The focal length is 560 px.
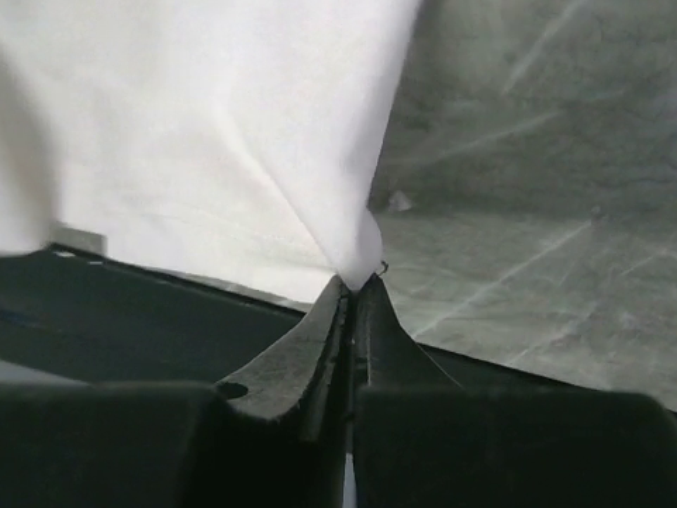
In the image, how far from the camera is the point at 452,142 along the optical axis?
150 mm

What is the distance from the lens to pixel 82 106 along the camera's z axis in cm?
16.7

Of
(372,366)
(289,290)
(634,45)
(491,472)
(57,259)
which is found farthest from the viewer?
(57,259)

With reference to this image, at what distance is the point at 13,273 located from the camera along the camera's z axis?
9.92 inches

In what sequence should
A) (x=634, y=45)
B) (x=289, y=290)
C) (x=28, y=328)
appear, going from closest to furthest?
(x=634, y=45), (x=289, y=290), (x=28, y=328)

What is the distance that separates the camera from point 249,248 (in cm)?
19.8

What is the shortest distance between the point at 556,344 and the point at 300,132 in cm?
12.7

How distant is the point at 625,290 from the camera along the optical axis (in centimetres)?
17.6

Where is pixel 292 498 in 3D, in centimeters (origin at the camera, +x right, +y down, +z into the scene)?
(-0.5, 2.6, 6.1)

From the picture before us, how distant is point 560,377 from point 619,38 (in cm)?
14.7

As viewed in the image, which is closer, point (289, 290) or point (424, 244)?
point (424, 244)

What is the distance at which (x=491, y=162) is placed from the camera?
0.15m

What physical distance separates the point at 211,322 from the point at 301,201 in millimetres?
101

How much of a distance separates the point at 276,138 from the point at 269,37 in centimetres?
3.0

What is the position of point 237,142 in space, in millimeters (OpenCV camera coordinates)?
(-29, -32, 162)

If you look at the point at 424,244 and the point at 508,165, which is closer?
the point at 508,165

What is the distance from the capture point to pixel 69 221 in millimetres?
212

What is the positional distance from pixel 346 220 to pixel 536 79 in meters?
0.06

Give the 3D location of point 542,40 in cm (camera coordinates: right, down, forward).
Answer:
(4.7, -4.9, 12.2)

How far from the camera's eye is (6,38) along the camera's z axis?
155mm

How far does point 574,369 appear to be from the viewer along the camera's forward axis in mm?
216

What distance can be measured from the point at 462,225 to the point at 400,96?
0.05 meters

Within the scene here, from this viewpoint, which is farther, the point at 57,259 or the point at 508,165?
the point at 57,259
